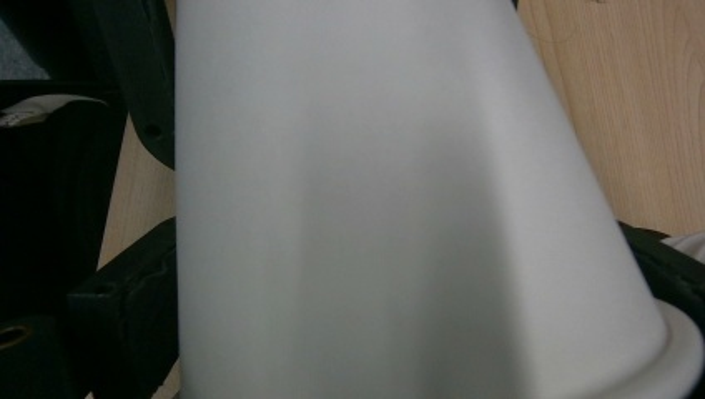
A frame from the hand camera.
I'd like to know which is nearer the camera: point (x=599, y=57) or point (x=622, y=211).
point (x=622, y=211)
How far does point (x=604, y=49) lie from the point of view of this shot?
~24.3 centimeters
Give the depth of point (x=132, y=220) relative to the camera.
~17.4 centimeters
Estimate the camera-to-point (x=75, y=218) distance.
~27.7 centimeters
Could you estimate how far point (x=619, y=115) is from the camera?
~22.7 centimeters
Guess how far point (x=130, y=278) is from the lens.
~6.0 centimeters
